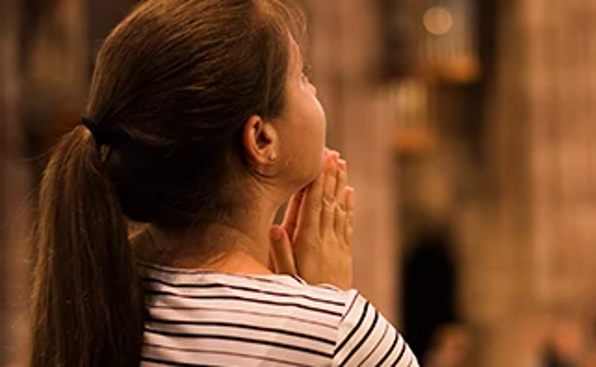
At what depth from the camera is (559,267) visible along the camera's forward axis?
1678 centimetres

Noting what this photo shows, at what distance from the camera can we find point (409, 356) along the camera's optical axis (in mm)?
1953

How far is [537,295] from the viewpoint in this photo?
55.4ft

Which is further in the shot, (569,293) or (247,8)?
(569,293)

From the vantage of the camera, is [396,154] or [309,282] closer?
[309,282]

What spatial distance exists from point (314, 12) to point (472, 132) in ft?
16.5

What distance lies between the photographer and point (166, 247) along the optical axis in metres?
2.13

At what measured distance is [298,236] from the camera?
2.21m

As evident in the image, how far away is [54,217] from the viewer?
2.02 m

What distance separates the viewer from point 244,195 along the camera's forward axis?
2105mm

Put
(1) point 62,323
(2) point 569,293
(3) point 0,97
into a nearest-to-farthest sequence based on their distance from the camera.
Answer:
(1) point 62,323, (3) point 0,97, (2) point 569,293

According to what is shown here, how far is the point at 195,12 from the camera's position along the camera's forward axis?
2042 millimetres

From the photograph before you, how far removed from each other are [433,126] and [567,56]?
1.51 meters

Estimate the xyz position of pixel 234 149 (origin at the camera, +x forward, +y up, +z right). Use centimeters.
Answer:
(208, 4, -8)

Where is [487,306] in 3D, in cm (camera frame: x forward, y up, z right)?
(1722, -124, 190)

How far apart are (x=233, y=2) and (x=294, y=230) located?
35 centimetres

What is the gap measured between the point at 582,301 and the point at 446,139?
85.6 inches

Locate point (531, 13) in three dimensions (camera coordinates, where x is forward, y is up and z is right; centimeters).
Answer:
(1723, 171, 235)

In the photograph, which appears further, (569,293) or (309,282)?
(569,293)

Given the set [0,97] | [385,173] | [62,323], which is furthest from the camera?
[385,173]

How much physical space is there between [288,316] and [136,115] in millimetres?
305

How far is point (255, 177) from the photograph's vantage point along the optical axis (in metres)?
2.10

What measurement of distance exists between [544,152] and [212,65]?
49.6ft
